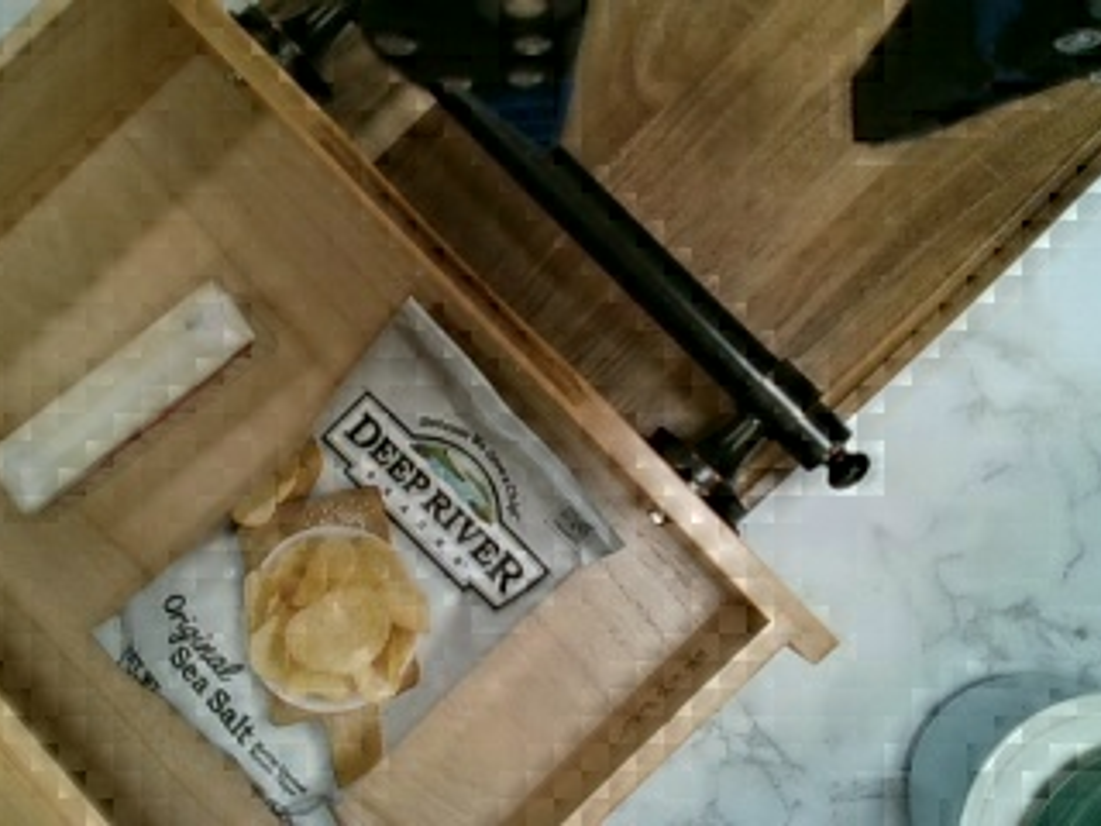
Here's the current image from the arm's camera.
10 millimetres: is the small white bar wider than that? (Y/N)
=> Y.
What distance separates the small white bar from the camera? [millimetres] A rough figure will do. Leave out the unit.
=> 431
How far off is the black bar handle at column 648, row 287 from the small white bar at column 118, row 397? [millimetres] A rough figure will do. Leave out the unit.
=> 217
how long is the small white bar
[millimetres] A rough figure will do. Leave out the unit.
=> 121
